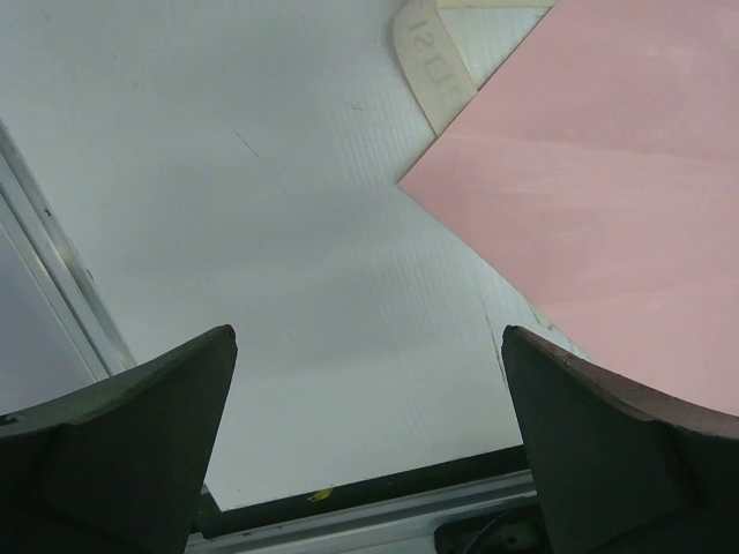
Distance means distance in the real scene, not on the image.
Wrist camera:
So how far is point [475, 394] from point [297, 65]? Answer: Approx. 0.198 meters
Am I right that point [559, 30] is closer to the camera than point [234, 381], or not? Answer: Yep
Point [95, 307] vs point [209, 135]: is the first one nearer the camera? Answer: Nope
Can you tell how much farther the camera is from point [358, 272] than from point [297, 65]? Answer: Approx. 0.035 meters
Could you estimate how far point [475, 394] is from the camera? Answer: Approx. 0.264 meters
